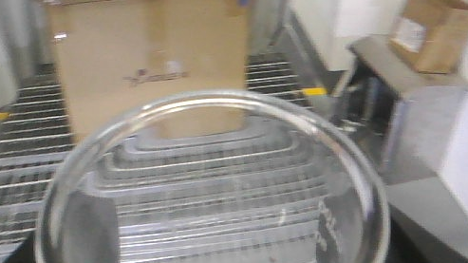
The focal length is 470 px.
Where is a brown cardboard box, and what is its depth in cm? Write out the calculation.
Location: (435, 24)
Opposite edges: (400, 16), (464, 44)
Size in the image = sqrt((464 - 400)^2 + (44 - 16)^2) = 70 px
Physical size: about 21.1 cm
Depth = focal length * physical size / size in the image = 470 * 21.1 / 70 = 141.7 cm
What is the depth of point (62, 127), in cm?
150.2
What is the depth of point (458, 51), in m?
1.381
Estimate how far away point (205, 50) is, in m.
1.268
